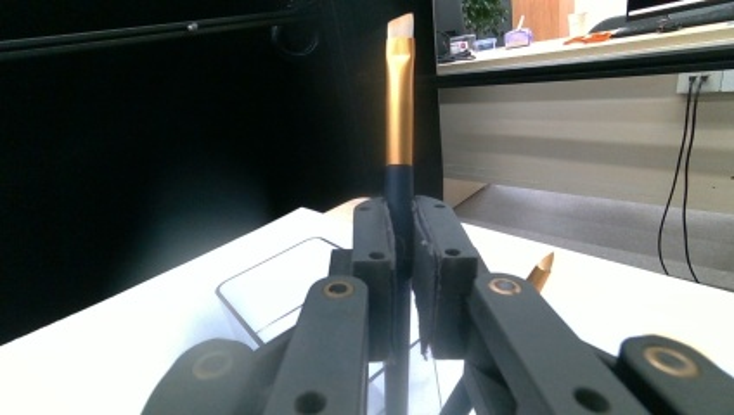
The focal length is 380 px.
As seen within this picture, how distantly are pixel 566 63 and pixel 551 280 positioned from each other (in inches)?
28.44

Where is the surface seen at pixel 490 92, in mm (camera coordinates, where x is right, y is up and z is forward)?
(449, 414, 1358)

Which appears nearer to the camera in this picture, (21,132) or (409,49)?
(409,49)

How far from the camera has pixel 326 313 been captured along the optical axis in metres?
0.061

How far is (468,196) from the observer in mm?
1855

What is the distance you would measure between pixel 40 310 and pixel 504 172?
1489 millimetres

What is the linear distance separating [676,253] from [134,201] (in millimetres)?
1603

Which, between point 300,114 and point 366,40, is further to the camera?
point 300,114

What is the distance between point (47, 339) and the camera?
1.142 ft

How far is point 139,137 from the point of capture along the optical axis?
101.4cm

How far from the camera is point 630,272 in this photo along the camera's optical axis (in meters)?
0.304

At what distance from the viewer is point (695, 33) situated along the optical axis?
0.876 meters

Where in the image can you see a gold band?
[399, 95]

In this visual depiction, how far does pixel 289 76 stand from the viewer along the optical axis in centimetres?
128.4

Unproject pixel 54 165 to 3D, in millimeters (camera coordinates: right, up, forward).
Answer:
(-757, 102, 906)

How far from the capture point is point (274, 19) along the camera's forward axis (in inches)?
47.15

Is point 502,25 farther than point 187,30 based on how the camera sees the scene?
Yes

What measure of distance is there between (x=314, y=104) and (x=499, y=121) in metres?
0.679
